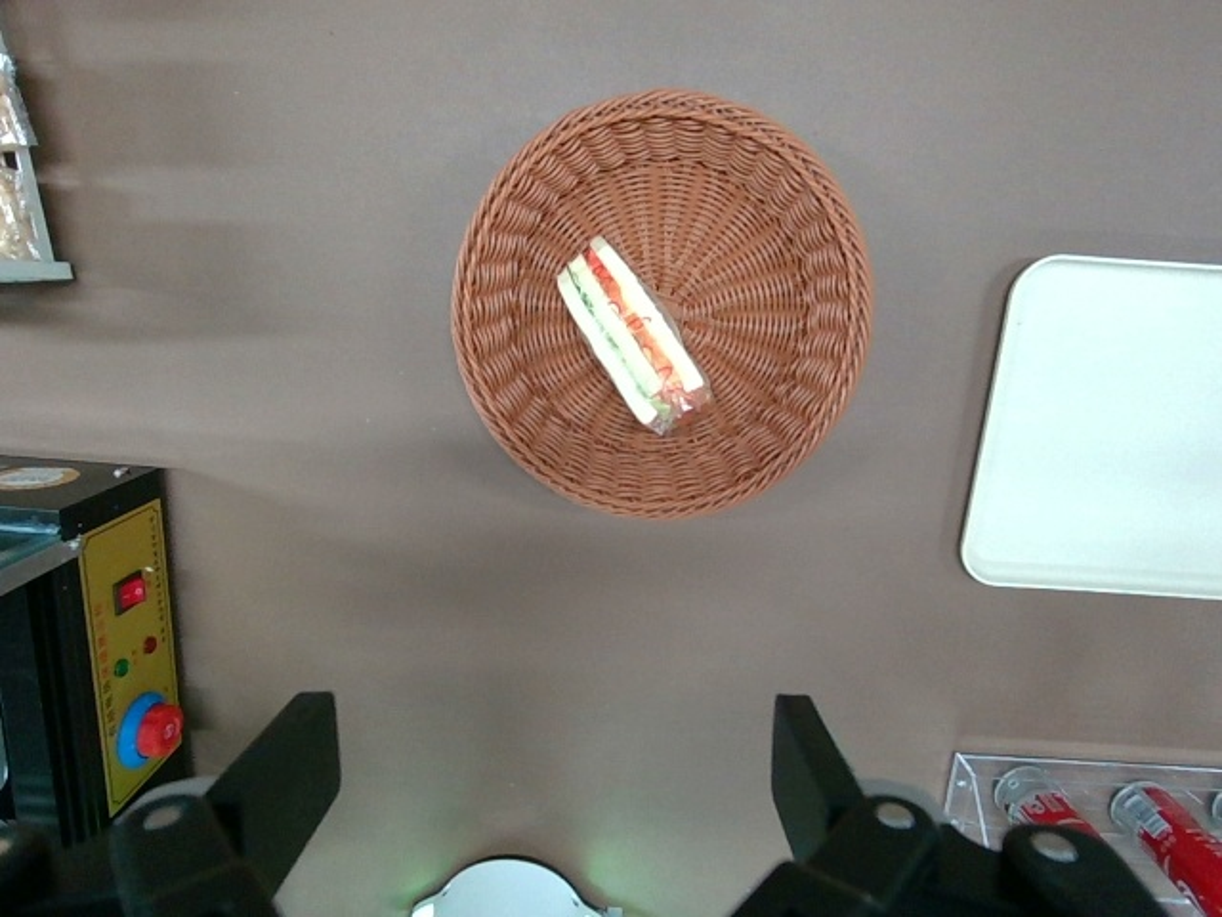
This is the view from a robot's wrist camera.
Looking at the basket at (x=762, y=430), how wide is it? Roughly 29.0 cm.
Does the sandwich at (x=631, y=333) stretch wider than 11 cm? no
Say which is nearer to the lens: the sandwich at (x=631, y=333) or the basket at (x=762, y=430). Pretty sure it's the sandwich.
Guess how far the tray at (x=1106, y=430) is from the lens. 58.6 cm.
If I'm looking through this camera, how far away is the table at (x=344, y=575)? Roughly 63.1 cm.
